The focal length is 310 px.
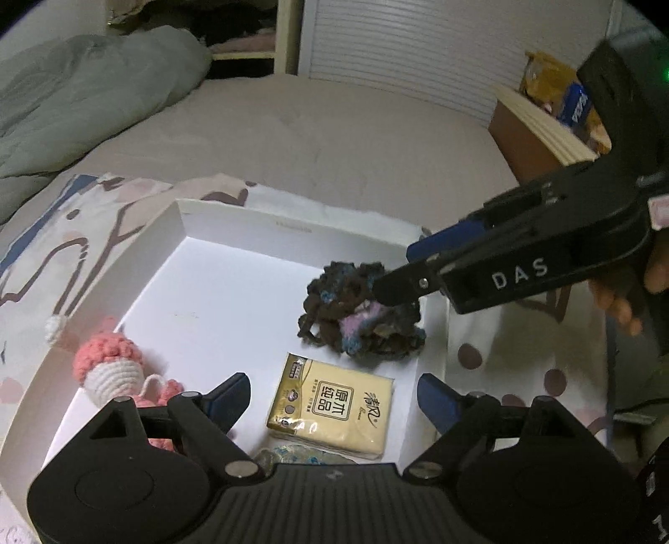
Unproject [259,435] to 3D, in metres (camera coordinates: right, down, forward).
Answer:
(-0.050, 0.087, 0.194)

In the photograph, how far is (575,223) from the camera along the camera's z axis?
80mm

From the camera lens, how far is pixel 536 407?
79 millimetres

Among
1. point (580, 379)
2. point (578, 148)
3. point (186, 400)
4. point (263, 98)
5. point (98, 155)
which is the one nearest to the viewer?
point (186, 400)

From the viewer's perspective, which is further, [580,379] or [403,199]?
[403,199]

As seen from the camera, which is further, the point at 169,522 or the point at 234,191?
the point at 234,191

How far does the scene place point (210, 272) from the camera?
0.279 metres

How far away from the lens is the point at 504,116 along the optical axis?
0.601m

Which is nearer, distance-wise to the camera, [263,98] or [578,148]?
[578,148]

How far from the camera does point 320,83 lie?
0.743 m

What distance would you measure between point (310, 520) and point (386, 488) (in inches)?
0.68

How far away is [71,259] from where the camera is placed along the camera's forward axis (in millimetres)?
271

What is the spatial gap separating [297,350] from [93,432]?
178 mm

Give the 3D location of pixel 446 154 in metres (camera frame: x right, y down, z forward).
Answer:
(0.223, -0.303, 0.542)

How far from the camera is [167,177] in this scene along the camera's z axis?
1.318 feet

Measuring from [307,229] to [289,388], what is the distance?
0.140 m

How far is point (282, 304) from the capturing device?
0.869ft

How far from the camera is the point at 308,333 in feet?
0.749

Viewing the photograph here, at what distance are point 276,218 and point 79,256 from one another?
0.827ft

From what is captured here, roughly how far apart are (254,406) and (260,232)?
0.159 meters

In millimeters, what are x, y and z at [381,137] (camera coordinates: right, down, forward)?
(93, -331, 547)

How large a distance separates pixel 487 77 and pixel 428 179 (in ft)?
1.897

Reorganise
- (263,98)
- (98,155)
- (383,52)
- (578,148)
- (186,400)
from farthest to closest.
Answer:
(383,52)
(263,98)
(98,155)
(578,148)
(186,400)
